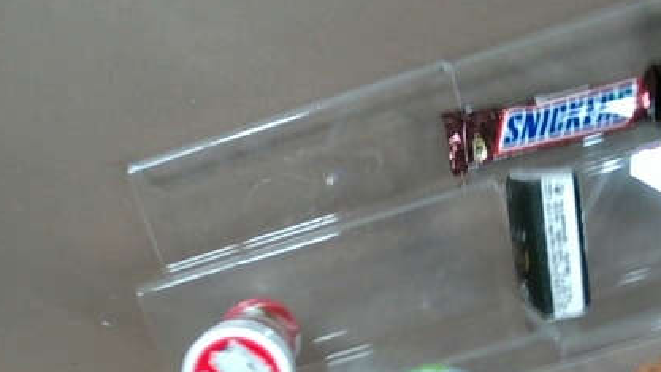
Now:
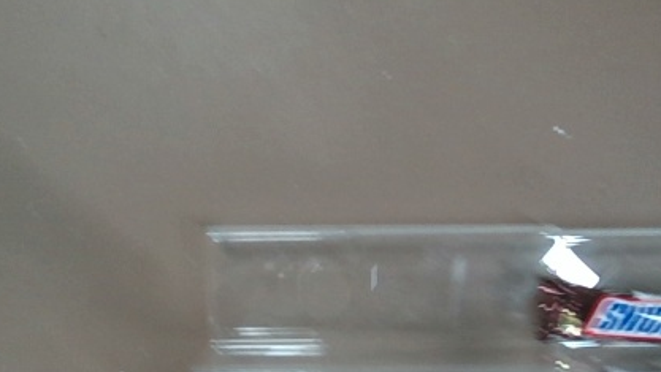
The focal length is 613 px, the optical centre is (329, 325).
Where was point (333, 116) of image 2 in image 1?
[206, 24]
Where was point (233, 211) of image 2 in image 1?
[146, 144]
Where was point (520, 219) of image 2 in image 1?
[411, 66]
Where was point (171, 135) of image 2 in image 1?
[70, 91]
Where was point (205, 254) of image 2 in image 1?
[134, 190]
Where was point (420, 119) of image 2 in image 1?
[287, 0]
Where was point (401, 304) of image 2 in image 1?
[325, 183]
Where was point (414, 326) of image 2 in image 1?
[343, 200]
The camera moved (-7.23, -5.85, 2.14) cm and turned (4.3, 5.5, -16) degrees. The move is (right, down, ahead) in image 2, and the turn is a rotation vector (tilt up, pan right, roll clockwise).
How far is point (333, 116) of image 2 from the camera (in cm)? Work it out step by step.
Same point in image 1: (206, 24)
Lens distortion: small
Corrected for the turn = (206, 24) rotated by (-4.3, -5.5, 16) degrees = (231, 45)
Shift in x = 231 − 333 = -102 px
Pixels from centre = 231 − 329 = -98 px
Depth = (focal length × move right − pixels from centre × move ahead) / shift = (613 × (-7.23) − (-98) × 2.14) / (-102) = (-4431.99 − (-209.72)) / (-102) = -4222.27 / (-102) = 41.4 cm
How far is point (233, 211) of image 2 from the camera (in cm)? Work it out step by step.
Same point in image 1: (146, 144)
Lens distortion: small
Corrected for the turn = (146, 144) rotated by (-4.3, -5.5, 16) degrees = (137, 136)
Shift in x = 137 − 233 = -96 px
Pixels from centre = 137 − 329 = -192 px
Depth = (focal length × move right − pixels from centre × move ahead) / shift = (613 × (-7.23) − (-192) × 2.14) / (-96) = (-4431.99 − (-410.88)) / (-96) = -4021.11 / (-96) = 41.9 cm
